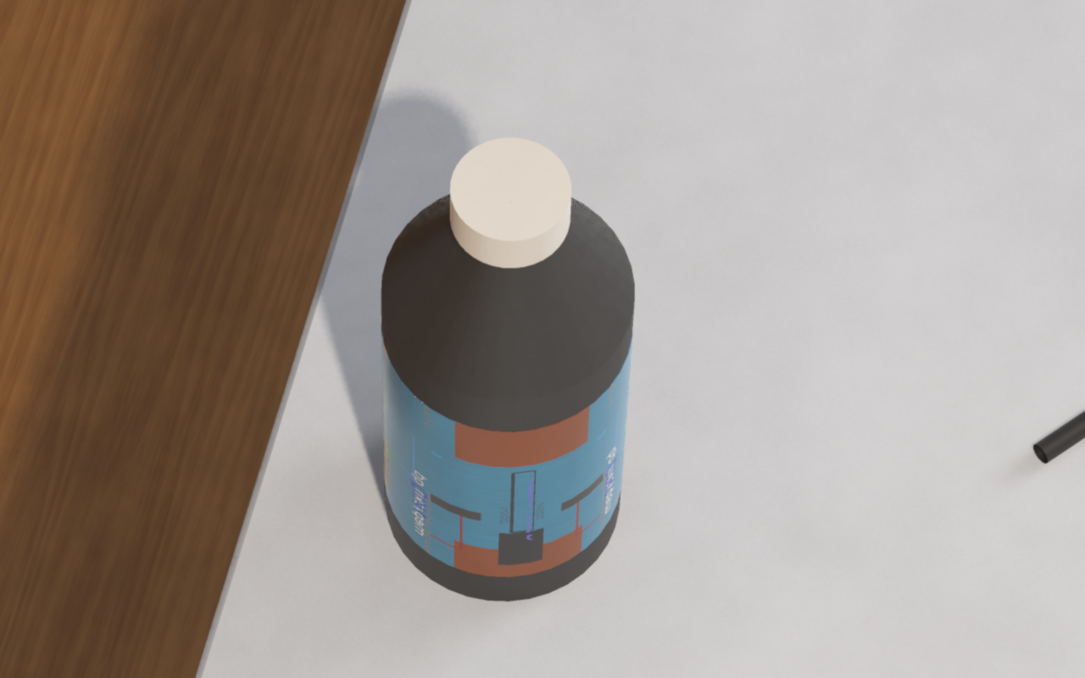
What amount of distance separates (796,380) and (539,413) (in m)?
0.15

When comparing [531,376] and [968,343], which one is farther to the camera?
[968,343]

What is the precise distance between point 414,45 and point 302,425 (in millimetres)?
131

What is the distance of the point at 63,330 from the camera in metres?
2.04

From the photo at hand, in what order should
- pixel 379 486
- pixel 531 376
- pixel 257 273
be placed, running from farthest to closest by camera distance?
pixel 257 273
pixel 379 486
pixel 531 376

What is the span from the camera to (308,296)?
2.05 m

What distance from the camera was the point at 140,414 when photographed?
2016 millimetres

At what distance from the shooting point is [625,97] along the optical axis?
137.9 cm

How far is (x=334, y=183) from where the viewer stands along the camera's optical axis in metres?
2.08

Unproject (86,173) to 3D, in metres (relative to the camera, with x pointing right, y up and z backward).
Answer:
(-0.200, 0.072, -2.076)

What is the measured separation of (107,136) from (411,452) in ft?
2.83

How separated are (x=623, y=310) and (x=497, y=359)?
0.04m

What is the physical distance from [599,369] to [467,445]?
0.141 feet

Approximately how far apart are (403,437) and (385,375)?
0.75 inches

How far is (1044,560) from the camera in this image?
1306 millimetres

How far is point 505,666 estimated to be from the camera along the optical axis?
1287 mm

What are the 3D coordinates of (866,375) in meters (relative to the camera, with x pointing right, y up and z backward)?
(0.091, -0.010, -1.334)

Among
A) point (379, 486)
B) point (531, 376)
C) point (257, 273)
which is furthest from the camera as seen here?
point (257, 273)

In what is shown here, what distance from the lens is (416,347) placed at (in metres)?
1.20

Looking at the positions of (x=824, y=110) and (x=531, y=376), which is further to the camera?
(x=824, y=110)

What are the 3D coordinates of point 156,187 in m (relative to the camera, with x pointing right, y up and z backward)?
(-0.169, 0.066, -2.073)

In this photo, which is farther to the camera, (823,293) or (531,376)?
(823,293)

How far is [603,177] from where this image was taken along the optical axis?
53.73 inches
